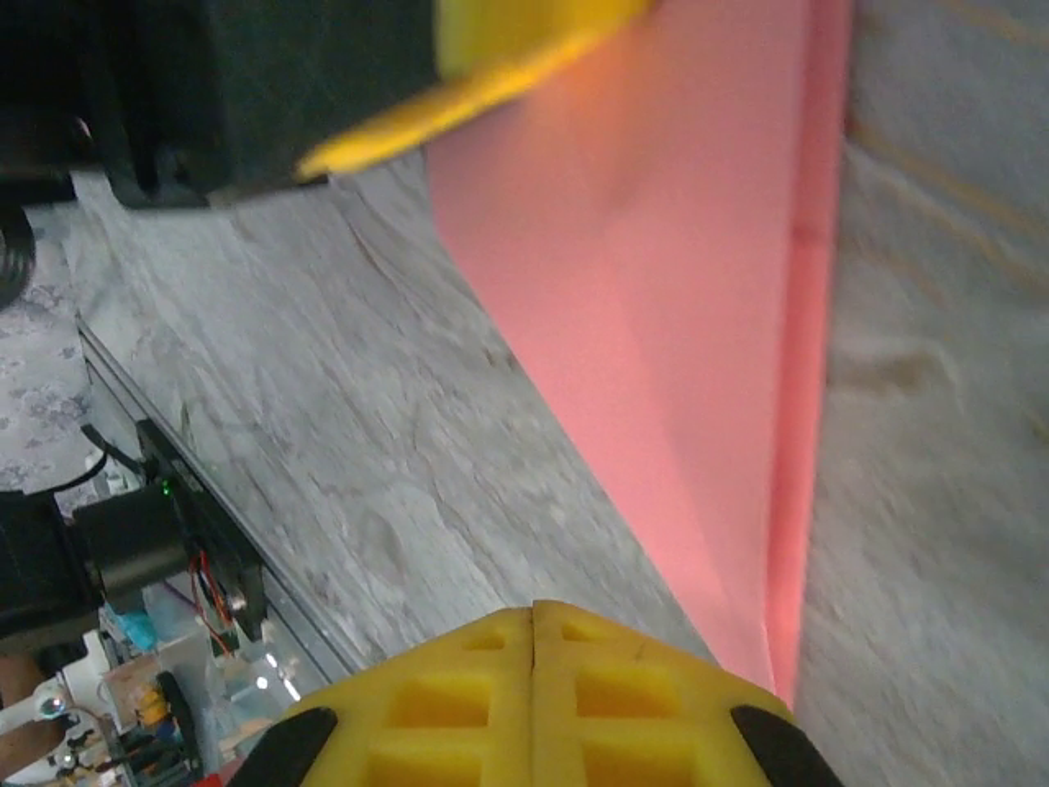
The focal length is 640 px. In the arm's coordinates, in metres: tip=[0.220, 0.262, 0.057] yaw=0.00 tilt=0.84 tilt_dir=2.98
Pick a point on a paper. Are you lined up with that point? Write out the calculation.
Paper: at (656, 279)
Where the gripper would land if it went straight down: (707, 525)
Gap right in the image ≈ -0.013 m
Gap up in the image ≈ 0.045 m
Image right, in the arm's axes = (cos(yaw), sin(yaw)) = (cos(0.00), sin(0.00)) = (1.000, 0.000)
Image up, in the arm's axes = (-sin(yaw), cos(yaw)) = (0.000, 1.000)
Move = gap right × image right + gap up × image up = -0.013 × (1.000, 0.000) + 0.045 × (0.000, 1.000) = (-0.013, 0.045) m
Goal = tip + move = (0.220, 0.262) + (-0.013, 0.045) = (0.207, 0.307) m
Length of the move = √((-0.013)² + 0.045²) = 0.047 m
Lined up (within 0.02 m)? 0.047 ≥ 0.02, so no
